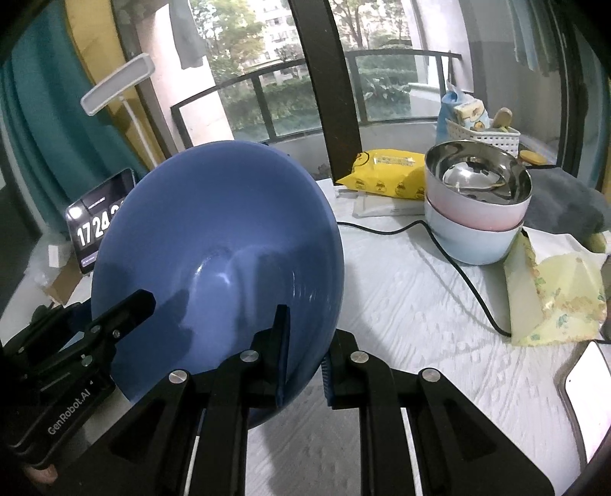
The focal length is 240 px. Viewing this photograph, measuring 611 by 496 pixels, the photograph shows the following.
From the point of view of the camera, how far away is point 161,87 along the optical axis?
52.41 inches

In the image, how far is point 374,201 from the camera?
317mm

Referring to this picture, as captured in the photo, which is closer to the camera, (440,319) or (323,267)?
(323,267)

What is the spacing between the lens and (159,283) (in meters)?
0.162

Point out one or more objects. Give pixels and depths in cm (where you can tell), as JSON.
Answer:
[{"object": "clock tablet", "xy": [97, 225]}, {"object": "stacked bowls", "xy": [477, 206], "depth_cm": 14.6}]

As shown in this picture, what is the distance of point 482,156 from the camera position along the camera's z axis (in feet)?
0.602

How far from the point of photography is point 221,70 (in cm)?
134.8

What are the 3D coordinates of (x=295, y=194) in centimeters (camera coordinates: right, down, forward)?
(-0.4, -3.0, 12.8)

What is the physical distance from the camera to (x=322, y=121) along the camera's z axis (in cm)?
43.9

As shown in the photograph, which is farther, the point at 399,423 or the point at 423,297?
the point at 423,297

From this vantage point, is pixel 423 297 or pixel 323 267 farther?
pixel 423 297

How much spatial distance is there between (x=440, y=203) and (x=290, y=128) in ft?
6.118

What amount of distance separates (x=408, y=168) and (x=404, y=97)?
1.933m

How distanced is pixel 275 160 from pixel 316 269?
2.57 inches

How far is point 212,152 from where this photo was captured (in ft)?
0.445

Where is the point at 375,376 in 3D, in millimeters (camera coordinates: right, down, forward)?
(24, 41, 65)

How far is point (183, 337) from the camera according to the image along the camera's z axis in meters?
0.156

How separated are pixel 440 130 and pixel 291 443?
1.509 ft
